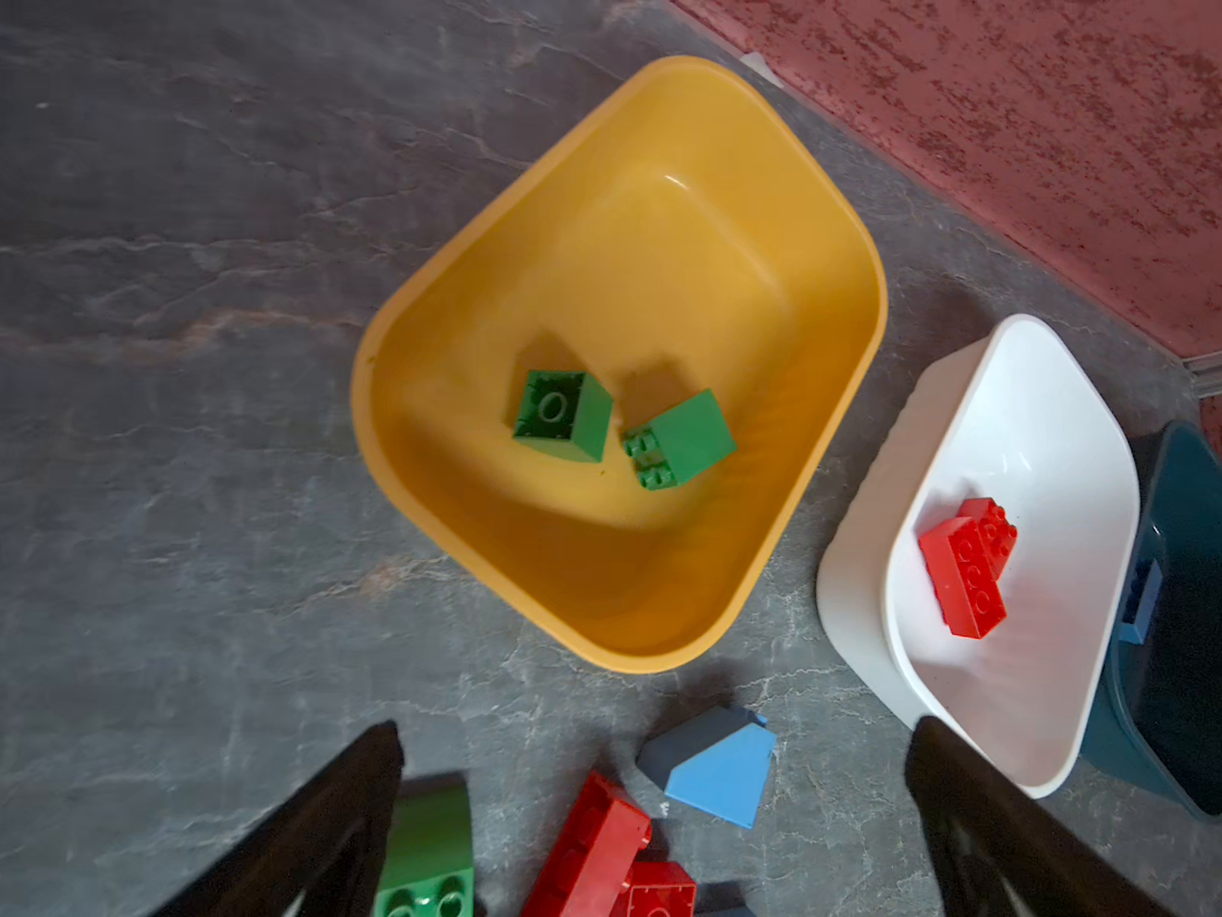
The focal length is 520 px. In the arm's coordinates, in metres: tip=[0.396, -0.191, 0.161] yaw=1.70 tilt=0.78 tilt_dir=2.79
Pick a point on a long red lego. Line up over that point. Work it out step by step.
Long red lego: pixel (606, 829)
Spot straight below the gripper: (506, 648)
Gap right in the picture ≈ 0.037 m
Gap up in the picture ≈ -0.062 m
Picture right, in the arm's axes = (cos(yaw), sin(yaw)) = (cos(1.70), sin(1.70)) = (-0.129, 0.992)
Picture up, in the arm's axes = (-sin(yaw), cos(yaw)) = (-0.992, -0.129)
Move = gap right * picture right + gap up * picture up = 0.037 * (-0.129, 0.992) + (-0.062) * (-0.992, -0.129) = (0.057, 0.045) m
Goal = tip + move = (0.396, -0.191) + (0.057, 0.045) = (0.453, -0.146) m
Distance to move = sqrt(0.057^2 + 0.045^2) = 0.073 m
Lined up already (within 0.02 m)? 0.073 >= 0.02, so no
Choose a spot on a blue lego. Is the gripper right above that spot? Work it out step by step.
Blue lego: pixel (708, 762)
Spot straight below the gripper: (506, 648)
Gap right in the picture ≈ 0.085 m
Gap up in the picture ≈ -0.045 m
Picture right, in the arm's axes = (cos(yaw), sin(yaw)) = (cos(1.70), sin(1.70)) = (-0.129, 0.992)
Picture up, in the arm's axes = (-sin(yaw), cos(yaw)) = (-0.992, -0.129)
Move = gap right * picture right + gap up * picture up = 0.085 * (-0.129, 0.992) + (-0.045) * (-0.992, -0.129) = (0.034, 0.090) m
Goal = tip + move = (0.396, -0.191) + (0.034, 0.090) = (0.430, -0.101) m
Distance to move = sqrt(0.034^2 + 0.090^2) = 0.096 m
Lined up (within 0.02 m)? 0.096 >= 0.02, so no
